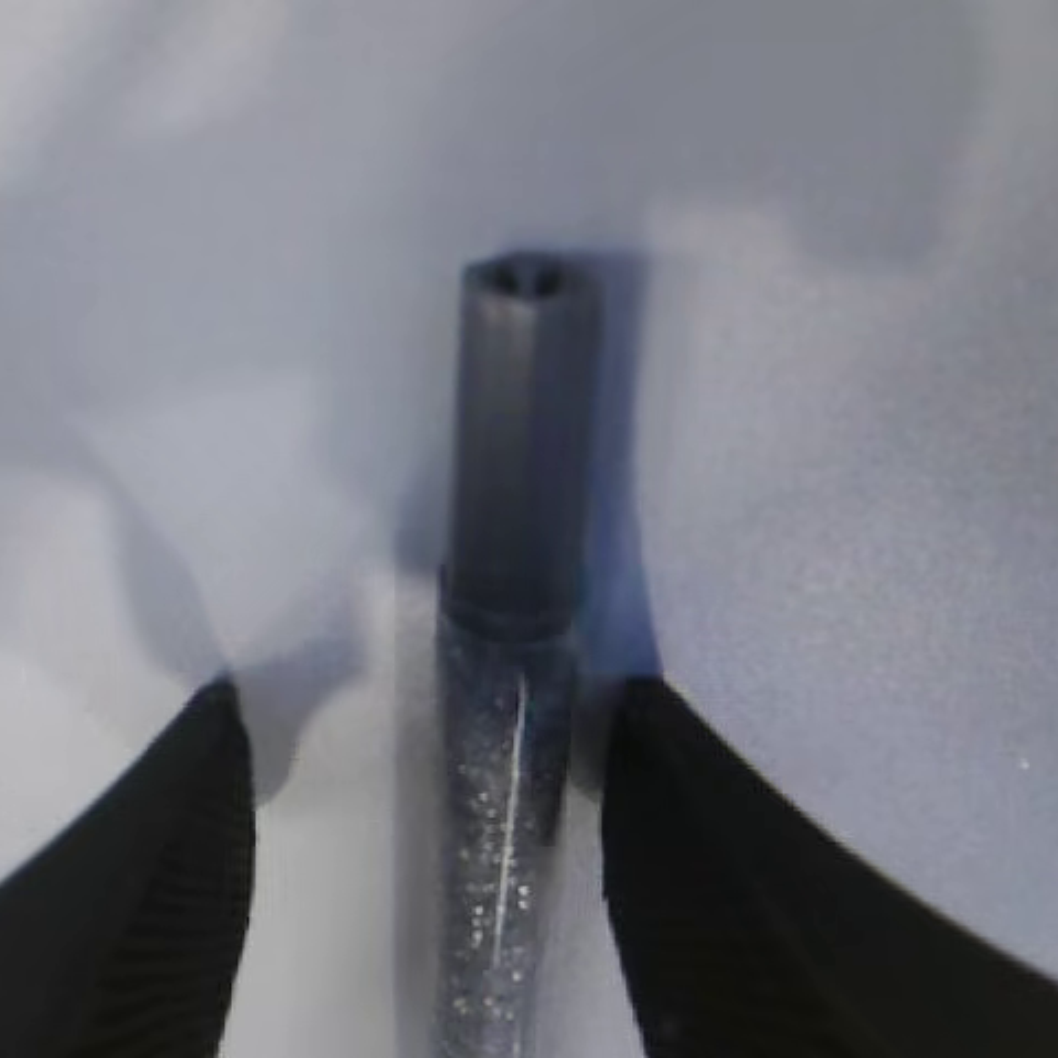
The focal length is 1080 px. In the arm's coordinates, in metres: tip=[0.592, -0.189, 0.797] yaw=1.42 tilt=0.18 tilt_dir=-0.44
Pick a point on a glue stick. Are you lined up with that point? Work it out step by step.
Glue stick: at (508, 730)
Spot straight below the gripper: (423, 714)
Offset right in the picture ≈ 0.009 m
Offset up in the picture ≈ 0.010 m
Picture right, in the arm's axes = (cos(yaw), sin(yaw)) = (cos(1.42), sin(1.42)) = (0.150, 0.989)
Picture up, in the arm's axes = (-sin(yaw), cos(yaw)) = (-0.989, 0.150)
Move = offset right · picture right + offset up · picture up = 0.009 · (0.150, 0.989) + 0.010 · (-0.989, 0.150) = (-0.009, 0.010) m
Target = tip + move = (0.592, -0.189) + (-0.009, 0.010) = (0.583, -0.179) m
Length of the move = √((-0.009)² + 0.010²) = 0.013 m
Lined up (within 0.02 m)? 0.013 < 0.02, so yes
